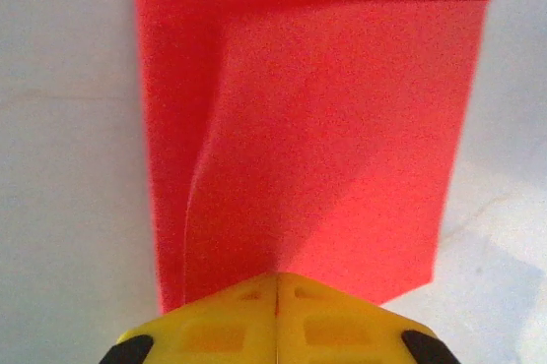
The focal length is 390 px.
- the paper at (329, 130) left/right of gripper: right
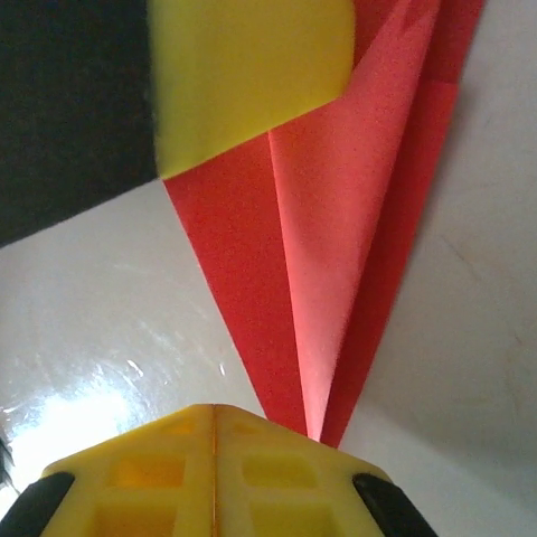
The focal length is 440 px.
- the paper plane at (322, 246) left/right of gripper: right
